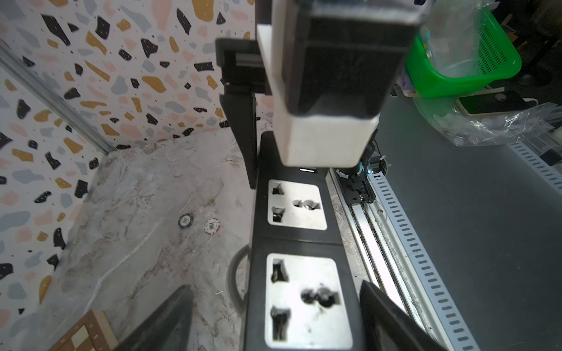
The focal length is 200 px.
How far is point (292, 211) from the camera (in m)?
0.107
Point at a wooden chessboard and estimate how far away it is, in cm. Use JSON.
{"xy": [90, 335], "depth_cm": 37.8}
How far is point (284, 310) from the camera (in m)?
0.072
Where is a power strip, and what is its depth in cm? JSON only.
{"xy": [307, 322], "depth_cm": 7.1}
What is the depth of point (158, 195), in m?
0.571
